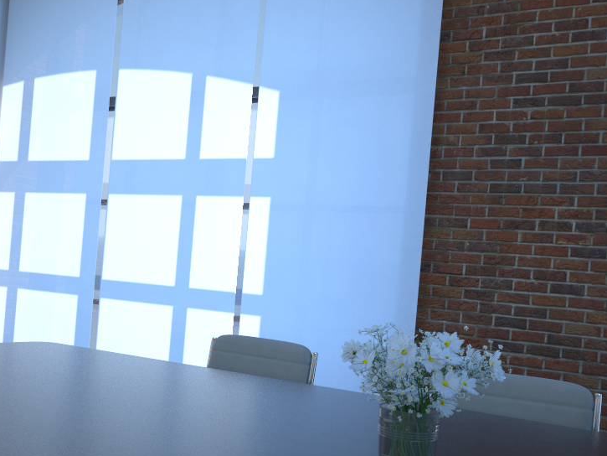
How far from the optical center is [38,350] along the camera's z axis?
298 centimetres

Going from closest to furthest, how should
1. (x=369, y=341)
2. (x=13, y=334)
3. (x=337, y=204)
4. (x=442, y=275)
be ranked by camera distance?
(x=369, y=341)
(x=442, y=275)
(x=337, y=204)
(x=13, y=334)

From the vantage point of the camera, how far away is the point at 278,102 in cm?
478

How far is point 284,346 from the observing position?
3.01 metres

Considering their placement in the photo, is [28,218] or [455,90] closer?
[455,90]

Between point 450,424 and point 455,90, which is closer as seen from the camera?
point 450,424

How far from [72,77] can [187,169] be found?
1.39 m

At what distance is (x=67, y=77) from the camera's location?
19.1ft

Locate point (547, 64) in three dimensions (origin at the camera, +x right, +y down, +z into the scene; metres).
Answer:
(1.30, -0.86, 4.00)

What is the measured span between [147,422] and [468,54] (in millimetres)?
3154

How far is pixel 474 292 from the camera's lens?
406 cm

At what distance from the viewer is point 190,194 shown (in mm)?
5079

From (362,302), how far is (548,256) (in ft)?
3.57

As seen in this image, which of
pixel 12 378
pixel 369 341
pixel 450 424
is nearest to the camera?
pixel 369 341

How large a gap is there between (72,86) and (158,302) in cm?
186

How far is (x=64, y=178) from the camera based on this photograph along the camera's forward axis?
5.74 meters

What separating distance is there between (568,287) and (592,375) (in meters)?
0.47

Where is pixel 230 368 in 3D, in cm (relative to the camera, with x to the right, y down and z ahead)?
(-31, 60, 312)

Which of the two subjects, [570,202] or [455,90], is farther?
[455,90]

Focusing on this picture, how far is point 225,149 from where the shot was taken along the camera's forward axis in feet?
16.3

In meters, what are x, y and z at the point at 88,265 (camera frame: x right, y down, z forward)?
(-1.59, 0.28, 5.52)

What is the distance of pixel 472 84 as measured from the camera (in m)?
4.20

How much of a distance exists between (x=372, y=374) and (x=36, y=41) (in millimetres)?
5424
